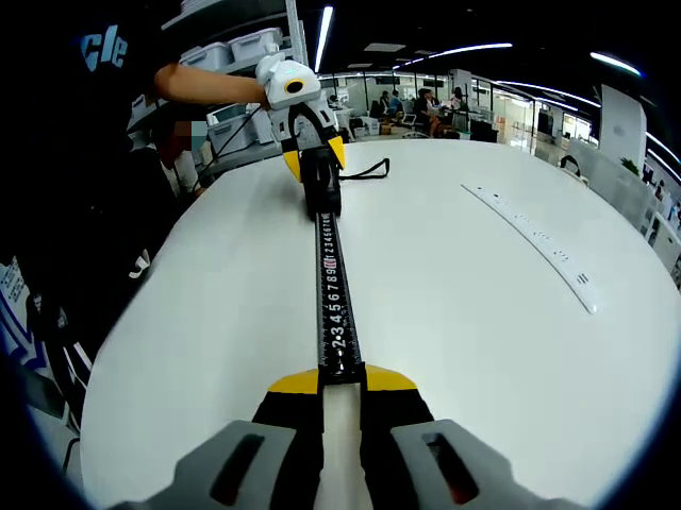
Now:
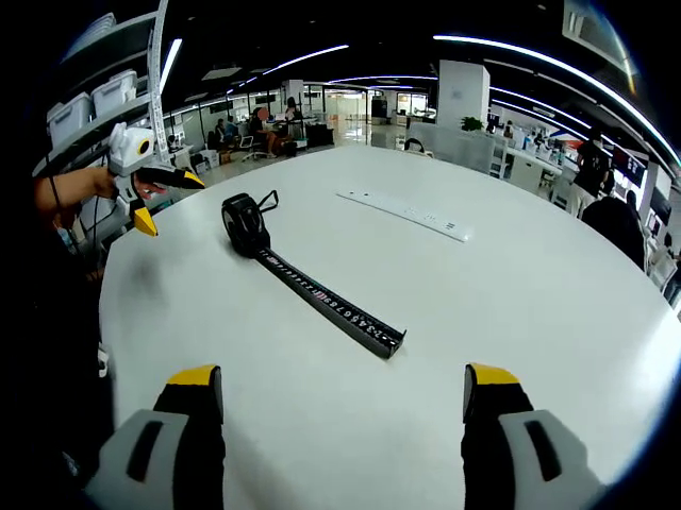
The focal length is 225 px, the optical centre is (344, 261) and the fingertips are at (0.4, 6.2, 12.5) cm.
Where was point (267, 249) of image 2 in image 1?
[333, 215]
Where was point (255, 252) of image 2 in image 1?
[317, 214]
